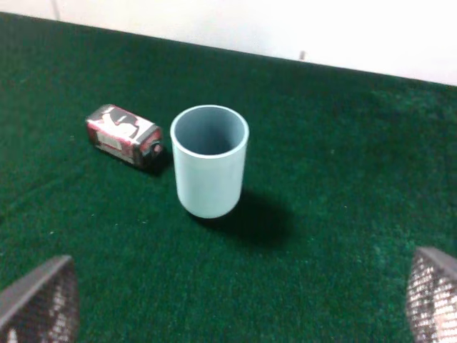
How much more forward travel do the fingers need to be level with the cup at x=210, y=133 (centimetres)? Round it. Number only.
32

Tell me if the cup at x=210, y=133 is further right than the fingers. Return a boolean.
false

